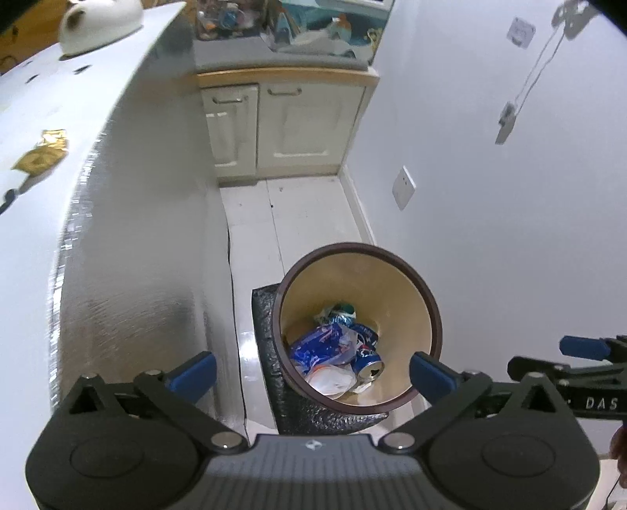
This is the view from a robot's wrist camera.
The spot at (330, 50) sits 66.4 centimetres from the camera.
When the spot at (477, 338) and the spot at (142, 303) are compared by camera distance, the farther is the spot at (477, 338).
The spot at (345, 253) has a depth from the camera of 43.3 centimetres.
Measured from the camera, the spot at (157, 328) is 23.9 centimetres away.
